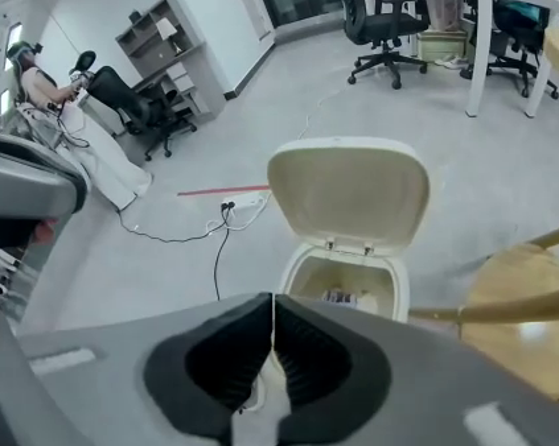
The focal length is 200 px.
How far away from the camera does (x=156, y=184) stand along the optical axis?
4.881 feet

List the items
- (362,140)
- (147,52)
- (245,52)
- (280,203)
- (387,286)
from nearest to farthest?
(362,140), (280,203), (387,286), (147,52), (245,52)

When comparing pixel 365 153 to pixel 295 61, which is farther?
pixel 295 61

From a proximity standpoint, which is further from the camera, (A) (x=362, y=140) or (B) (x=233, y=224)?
(B) (x=233, y=224)

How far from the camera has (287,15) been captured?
2405mm

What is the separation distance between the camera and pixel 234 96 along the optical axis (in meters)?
1.885

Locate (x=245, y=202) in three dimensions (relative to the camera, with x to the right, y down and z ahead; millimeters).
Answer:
(-178, -105, 1015)

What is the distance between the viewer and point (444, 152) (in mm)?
770

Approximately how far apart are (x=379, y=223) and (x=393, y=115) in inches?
44.29

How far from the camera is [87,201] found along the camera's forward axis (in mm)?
1457

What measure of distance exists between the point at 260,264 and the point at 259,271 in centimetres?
2.9

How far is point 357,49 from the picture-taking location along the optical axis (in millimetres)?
1670

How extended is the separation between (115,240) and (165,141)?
1.043m

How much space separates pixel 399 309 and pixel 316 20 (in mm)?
4196

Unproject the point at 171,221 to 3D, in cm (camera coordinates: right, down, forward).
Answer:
(-68.8, -0.1, 117.2)

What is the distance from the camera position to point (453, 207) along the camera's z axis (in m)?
0.650

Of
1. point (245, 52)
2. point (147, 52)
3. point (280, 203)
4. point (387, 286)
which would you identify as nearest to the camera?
point (280, 203)

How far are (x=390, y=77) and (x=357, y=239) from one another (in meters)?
1.642

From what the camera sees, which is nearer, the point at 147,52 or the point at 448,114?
the point at 448,114

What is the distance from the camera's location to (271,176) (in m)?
0.234

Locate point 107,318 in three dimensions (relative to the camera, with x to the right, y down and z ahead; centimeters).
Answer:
(-102.7, 61.5, 93.9)

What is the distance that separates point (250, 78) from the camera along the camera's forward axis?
2.087 m

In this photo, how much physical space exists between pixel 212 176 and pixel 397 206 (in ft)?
4.066
